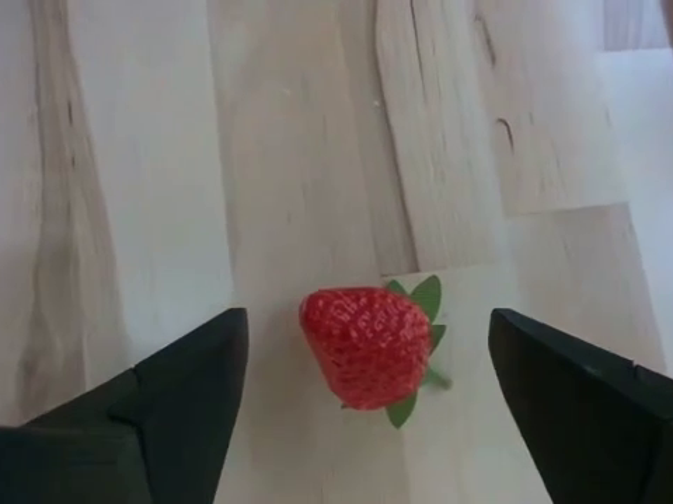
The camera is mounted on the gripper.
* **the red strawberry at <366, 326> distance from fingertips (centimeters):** 0.4
